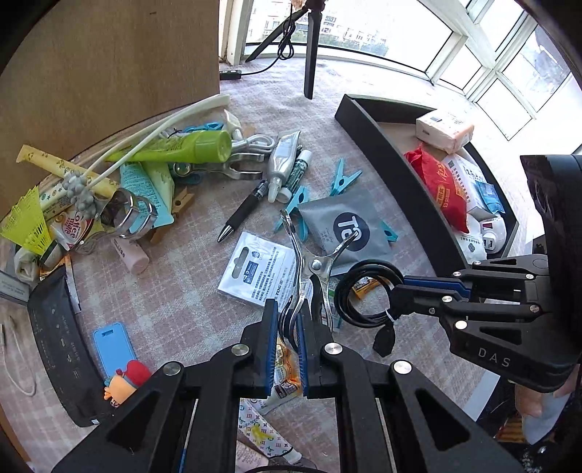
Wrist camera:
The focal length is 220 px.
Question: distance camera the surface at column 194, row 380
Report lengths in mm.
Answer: 63 millimetres

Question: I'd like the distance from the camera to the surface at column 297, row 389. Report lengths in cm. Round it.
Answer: 15 centimetres

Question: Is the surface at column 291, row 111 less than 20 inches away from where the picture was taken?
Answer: Yes

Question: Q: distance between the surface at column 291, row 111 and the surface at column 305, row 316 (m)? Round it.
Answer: 0.28 metres

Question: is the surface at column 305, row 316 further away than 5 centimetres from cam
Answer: Yes

